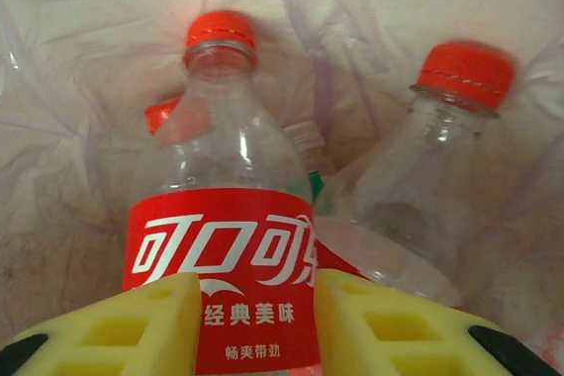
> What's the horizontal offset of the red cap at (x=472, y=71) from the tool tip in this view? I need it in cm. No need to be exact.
right by 8 cm
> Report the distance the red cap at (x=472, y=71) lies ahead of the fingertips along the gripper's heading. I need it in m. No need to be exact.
0.06 m
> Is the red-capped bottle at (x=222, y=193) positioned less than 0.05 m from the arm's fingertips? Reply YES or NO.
YES
